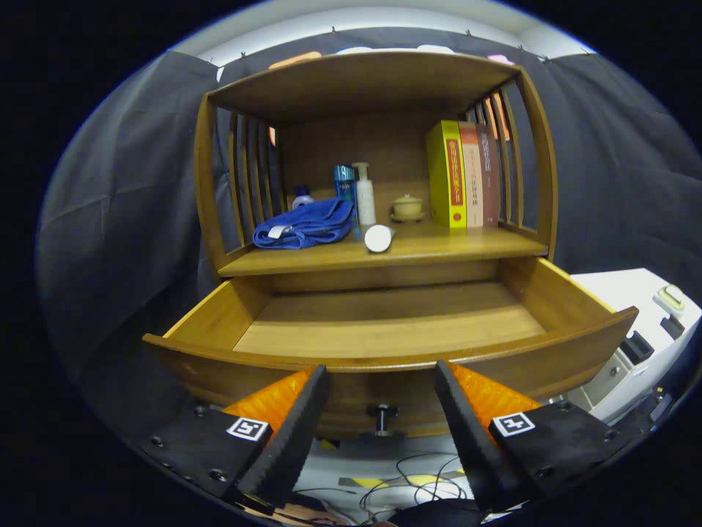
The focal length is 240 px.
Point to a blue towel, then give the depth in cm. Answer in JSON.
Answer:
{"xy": [306, 224], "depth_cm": 47.5}

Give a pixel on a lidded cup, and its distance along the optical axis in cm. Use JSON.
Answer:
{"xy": [407, 208], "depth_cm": 60.1}

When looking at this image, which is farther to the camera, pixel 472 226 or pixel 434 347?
pixel 472 226

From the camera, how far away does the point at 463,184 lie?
1.539ft

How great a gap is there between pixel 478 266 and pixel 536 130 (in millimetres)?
356

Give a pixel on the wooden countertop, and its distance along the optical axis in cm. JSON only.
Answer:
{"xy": [419, 252], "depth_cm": 36.3}

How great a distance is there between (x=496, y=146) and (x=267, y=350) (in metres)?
0.680

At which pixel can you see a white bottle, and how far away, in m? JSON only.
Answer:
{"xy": [365, 195], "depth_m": 0.639}

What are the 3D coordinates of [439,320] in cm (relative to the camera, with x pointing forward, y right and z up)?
(38.2, 15.1, -11.2)

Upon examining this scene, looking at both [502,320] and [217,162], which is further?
[217,162]

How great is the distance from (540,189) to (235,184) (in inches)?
23.12

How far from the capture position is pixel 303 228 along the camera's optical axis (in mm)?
466

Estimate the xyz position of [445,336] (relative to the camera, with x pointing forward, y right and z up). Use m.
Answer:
(0.338, 0.146, -0.131)

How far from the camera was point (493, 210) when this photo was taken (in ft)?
1.571

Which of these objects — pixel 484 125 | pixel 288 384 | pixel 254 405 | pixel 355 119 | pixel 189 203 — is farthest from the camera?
pixel 189 203

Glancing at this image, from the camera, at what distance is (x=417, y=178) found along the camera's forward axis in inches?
25.44

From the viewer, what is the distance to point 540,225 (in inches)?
12.10

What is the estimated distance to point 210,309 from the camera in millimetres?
337

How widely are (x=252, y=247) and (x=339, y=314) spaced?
27.1 centimetres

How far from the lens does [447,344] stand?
0.318 m

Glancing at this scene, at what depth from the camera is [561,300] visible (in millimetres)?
243
